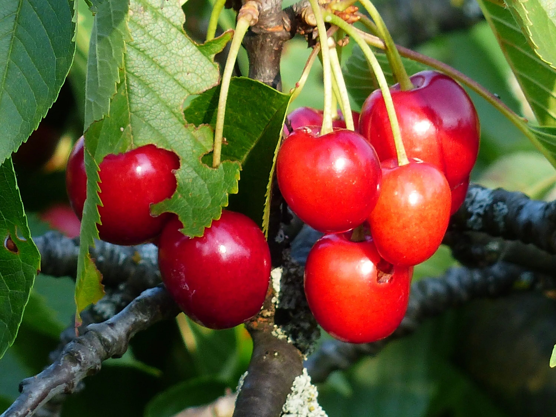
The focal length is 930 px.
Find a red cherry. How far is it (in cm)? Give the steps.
Pixel: (427, 124)
Edge pixels: (365, 102), (478, 144)
Apparent size = √((478 − 365)² + (144 − 102)²) = 121 px
Physical size ≈ 2.5 cm
Distance = focal length × physical size / apparent size = 930 × 2.5 / 121 = 19.2 cm
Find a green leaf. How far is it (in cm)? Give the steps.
Pixel: (246, 135)
Edge pixels: (237, 78), (259, 224)
Apparent size = √((259 − 237)² + (224 − 78)²) = 148 px
Physical size ≈ 2.9 cm
Distance = focal length × physical size / apparent size = 930 × 2.9 / 148 = 18.2 cm
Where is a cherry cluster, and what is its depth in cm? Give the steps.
Pixel: (376, 199)
Edge pixels: (327, 331), (427, 70)
Apparent size = √((427 − 327)² + (331 − 70)²) = 280 px
Physical size ≈ 5.6 cm
Distance = focal length × physical size / apparent size = 930 × 5.6 / 280 = 18.6 cm
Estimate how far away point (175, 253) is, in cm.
17.9
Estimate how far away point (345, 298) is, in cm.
18.6
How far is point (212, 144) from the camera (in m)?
0.177
